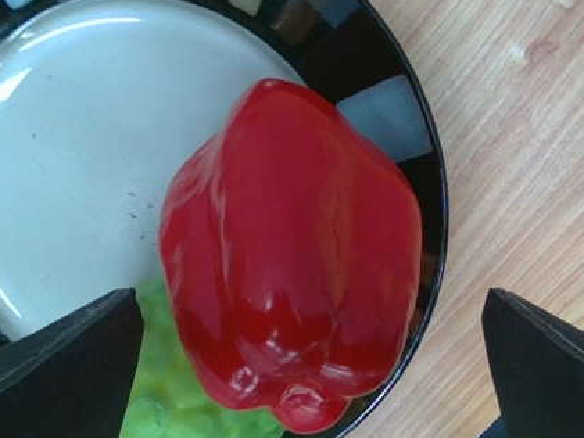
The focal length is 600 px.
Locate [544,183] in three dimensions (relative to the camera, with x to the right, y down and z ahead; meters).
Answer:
(0.094, -0.013, 0.218)

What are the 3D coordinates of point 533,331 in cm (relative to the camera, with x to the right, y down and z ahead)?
(4.7, 2.2, 11.3)

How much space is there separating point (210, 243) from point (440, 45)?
11.6 centimetres

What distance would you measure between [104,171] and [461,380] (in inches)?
6.50

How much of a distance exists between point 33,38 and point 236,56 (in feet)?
0.243

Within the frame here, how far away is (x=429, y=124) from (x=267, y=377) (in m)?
0.099

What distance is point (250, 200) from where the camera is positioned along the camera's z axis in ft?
0.481

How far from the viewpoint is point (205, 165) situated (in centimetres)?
16.8

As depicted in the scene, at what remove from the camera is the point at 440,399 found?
0.805ft

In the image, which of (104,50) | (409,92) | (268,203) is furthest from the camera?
(104,50)

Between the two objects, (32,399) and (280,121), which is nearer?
(32,399)

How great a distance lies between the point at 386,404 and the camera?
24.9 cm

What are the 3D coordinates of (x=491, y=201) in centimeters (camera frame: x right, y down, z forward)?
(7.6, -0.6, 22.3)

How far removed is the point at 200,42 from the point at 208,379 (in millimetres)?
120

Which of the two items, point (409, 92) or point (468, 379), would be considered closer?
point (409, 92)

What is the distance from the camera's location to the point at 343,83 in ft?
0.659

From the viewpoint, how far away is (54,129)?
0.230 m

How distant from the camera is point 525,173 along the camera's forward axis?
0.717ft

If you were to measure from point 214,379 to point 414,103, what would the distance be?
0.106 meters

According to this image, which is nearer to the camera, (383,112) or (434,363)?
(383,112)

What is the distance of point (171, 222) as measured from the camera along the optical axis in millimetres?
170

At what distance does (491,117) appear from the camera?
0.707ft

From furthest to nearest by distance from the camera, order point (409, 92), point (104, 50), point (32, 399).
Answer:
point (104, 50)
point (409, 92)
point (32, 399)
